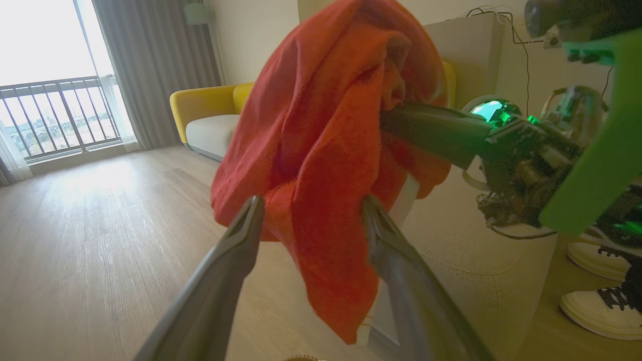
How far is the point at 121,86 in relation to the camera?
2606 millimetres

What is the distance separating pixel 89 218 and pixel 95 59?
215.4 cm

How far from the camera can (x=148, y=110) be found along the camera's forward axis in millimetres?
2825

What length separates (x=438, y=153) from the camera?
13.7cm

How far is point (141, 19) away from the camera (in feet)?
8.519

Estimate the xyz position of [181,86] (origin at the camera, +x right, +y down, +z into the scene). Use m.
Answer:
(-1.699, -1.077, 3.011)

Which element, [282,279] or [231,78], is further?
[231,78]

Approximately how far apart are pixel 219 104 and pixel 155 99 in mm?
922

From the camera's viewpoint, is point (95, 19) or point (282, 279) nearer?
point (282, 279)

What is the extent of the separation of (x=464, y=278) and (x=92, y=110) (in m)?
3.607

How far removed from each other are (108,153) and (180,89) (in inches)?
42.96

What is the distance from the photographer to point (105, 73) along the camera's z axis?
8.523ft

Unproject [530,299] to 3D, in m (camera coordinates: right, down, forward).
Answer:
(0.341, 0.202, 0.379)

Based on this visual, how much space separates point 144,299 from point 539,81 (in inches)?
81.12

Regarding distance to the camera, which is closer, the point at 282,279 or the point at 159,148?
the point at 282,279

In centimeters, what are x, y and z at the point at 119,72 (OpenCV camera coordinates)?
(-214.8, -109.5, 256.7)

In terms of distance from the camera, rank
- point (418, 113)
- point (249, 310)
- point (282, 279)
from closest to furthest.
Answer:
point (418, 113) < point (249, 310) < point (282, 279)

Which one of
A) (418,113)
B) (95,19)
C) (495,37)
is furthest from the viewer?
(95,19)

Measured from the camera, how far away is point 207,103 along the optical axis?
2549 mm

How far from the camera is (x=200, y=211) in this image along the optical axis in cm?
132.2

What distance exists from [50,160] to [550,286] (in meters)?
3.889

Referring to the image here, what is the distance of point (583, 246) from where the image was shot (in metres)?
0.787

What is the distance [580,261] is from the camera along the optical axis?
2.508 feet
